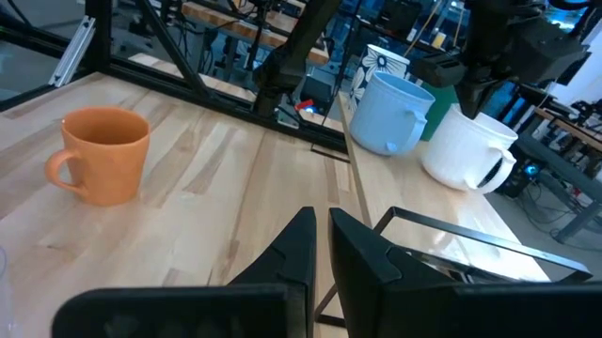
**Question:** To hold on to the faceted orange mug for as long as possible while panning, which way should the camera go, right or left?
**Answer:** left

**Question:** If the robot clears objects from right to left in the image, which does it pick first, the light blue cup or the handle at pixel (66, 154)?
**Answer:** the light blue cup

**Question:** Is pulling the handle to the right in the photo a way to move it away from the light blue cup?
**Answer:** no

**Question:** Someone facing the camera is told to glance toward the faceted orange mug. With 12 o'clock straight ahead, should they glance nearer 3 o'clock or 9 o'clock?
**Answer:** 3 o'clock

